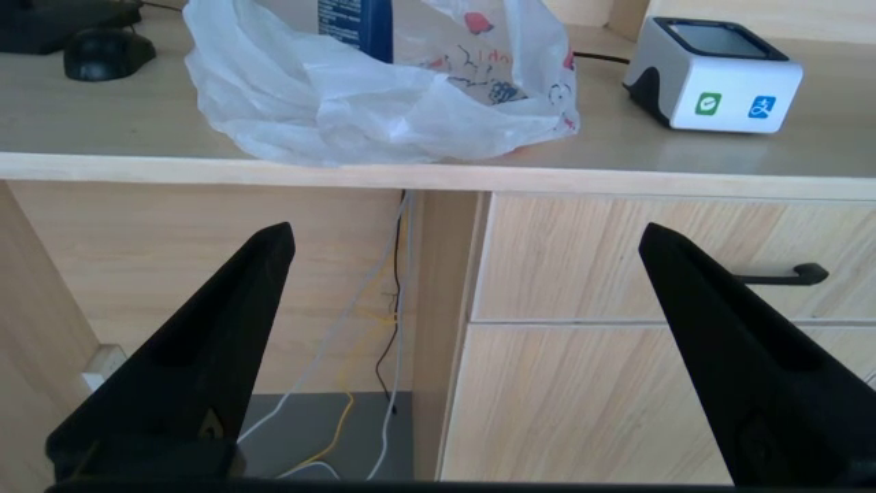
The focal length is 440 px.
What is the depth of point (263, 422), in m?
1.087
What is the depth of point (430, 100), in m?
0.210
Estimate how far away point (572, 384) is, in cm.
42.9
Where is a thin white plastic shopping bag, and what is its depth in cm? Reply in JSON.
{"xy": [383, 95], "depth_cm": 20.3}
